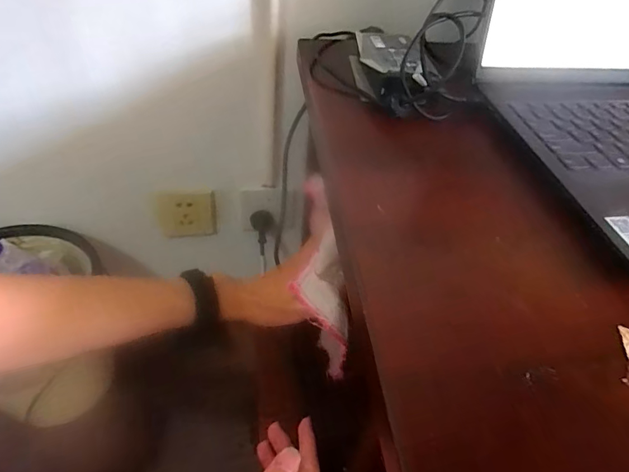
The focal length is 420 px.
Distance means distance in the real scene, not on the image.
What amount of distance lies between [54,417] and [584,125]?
865mm

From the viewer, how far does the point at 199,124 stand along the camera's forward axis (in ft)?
1.965

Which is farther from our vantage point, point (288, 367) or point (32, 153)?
point (288, 367)

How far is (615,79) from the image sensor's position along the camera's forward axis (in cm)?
42.6

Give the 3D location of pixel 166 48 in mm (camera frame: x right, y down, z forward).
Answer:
(-184, -232, 524)

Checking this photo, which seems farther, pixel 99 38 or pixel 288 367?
pixel 288 367

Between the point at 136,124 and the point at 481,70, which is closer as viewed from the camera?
the point at 481,70

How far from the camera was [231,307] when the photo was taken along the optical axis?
43.3 centimetres

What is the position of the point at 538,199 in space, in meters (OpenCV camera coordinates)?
(0.157, -0.025, 0.297)

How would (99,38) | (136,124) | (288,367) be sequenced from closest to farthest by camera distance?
(99,38), (136,124), (288,367)

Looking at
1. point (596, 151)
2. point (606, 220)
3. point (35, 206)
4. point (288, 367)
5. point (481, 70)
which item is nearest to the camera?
point (606, 220)

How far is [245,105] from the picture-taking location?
583 millimetres

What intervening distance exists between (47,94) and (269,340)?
54.3 centimetres

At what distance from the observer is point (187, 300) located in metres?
0.406

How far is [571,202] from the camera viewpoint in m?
0.283

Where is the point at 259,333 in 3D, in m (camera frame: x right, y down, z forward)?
(-0.110, 0.192, 0.835)

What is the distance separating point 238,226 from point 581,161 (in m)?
0.514

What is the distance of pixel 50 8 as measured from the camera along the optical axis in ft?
1.622

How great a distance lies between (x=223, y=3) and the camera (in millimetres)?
488

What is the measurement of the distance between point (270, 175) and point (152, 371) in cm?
44.9

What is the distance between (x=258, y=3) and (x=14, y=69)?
13.25 inches

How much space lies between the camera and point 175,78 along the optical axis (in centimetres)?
54.9

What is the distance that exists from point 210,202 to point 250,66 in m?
0.225
